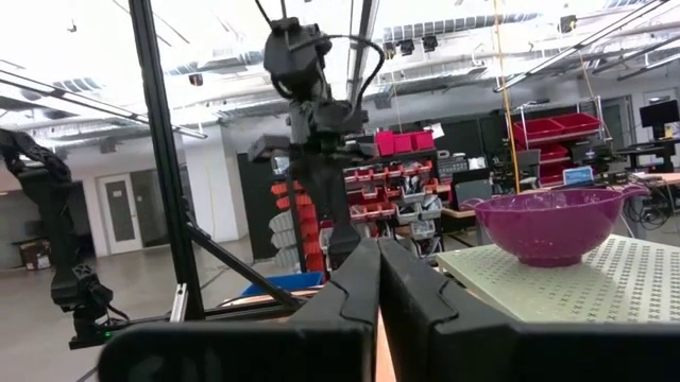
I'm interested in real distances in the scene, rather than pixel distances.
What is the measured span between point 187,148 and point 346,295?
19.464 feet

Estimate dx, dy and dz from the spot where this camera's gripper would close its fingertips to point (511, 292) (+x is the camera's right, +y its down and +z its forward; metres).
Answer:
(0.157, 0.079, 0.232)

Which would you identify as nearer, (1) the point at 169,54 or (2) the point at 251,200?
(1) the point at 169,54

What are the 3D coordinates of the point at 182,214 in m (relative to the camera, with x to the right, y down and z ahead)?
(-0.349, 0.046, 0.752)

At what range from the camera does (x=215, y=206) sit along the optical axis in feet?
17.571

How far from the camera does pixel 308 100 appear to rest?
453 mm

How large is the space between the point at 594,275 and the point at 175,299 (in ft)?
2.455

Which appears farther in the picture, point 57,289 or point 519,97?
point 519,97

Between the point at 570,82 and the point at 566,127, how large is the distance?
82.0 cm

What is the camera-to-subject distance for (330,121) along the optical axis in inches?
16.80

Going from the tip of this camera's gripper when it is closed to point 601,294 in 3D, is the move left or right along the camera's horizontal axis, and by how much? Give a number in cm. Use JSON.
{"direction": "right", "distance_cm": 21.9}

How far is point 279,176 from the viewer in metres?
3.331

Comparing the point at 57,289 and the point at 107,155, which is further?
the point at 107,155

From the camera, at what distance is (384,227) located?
2.737 meters

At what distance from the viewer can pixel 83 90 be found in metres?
4.200

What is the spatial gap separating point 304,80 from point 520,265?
343 millimetres

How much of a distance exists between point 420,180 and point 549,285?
2414mm

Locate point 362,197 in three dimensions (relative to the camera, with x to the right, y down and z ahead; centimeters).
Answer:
(16.4, 3.2, 275.5)

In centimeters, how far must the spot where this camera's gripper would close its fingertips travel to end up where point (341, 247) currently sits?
62.7

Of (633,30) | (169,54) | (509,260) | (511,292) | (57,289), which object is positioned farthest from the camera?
(633,30)

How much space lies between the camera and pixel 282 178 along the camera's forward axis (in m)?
3.328

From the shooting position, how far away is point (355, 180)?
2743 mm

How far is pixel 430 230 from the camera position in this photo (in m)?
2.630

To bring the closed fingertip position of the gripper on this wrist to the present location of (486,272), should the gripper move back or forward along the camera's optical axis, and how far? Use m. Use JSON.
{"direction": "forward", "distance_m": 0.302}

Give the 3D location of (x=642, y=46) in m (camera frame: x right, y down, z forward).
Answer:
(4.224, -2.084, 4.835)

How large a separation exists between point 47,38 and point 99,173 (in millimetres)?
2340

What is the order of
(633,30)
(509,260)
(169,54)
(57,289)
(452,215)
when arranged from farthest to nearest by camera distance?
(633,30)
(169,54)
(452,215)
(57,289)
(509,260)
